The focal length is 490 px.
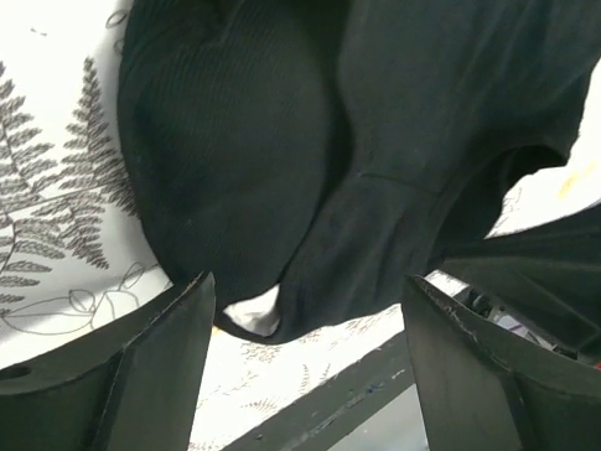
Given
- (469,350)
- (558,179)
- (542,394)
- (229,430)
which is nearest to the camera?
(542,394)

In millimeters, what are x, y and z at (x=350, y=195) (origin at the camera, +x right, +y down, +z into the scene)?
(20, -12, 193)

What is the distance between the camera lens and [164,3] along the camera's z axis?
10.5 cm

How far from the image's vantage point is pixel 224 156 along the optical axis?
0.140 m

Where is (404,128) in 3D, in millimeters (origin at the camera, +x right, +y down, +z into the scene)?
(41, -38, 191)

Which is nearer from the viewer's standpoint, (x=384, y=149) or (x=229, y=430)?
(x=384, y=149)

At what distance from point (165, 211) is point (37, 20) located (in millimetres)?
58

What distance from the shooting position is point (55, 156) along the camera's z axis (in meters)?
0.114

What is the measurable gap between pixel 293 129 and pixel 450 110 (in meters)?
0.088

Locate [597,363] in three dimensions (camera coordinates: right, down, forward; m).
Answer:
(0.145, 0.067, 0.231)

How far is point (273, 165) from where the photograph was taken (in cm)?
15.7

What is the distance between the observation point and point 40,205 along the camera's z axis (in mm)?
118

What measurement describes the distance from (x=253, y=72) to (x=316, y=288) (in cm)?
10.8

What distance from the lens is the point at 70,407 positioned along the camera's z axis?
6.3 centimetres

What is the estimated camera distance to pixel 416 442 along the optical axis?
68.4 centimetres

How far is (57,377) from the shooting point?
72 mm

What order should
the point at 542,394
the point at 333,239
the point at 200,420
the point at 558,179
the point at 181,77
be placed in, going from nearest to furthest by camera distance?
the point at 542,394 < the point at 181,77 < the point at 333,239 < the point at 200,420 < the point at 558,179

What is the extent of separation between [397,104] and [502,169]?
12.2cm

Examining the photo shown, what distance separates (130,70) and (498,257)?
0.627ft

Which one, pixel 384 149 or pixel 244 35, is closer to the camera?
pixel 244 35

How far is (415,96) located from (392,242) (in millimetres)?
71

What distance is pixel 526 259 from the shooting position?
0.227 m
